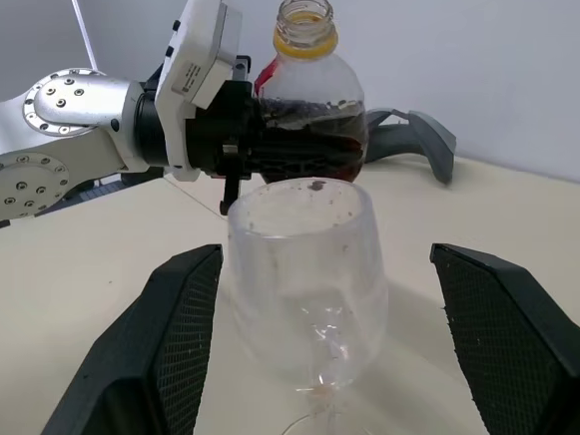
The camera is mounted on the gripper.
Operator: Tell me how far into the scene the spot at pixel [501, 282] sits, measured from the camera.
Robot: 7.3 centimetres
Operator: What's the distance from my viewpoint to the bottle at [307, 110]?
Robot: 22.3 centimetres
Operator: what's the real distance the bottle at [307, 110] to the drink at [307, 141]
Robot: 1.8 centimetres
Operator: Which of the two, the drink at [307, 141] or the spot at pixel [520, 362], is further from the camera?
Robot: the drink at [307, 141]
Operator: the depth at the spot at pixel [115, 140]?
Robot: 24.1 centimetres
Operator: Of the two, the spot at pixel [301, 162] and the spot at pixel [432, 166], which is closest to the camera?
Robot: the spot at pixel [301, 162]
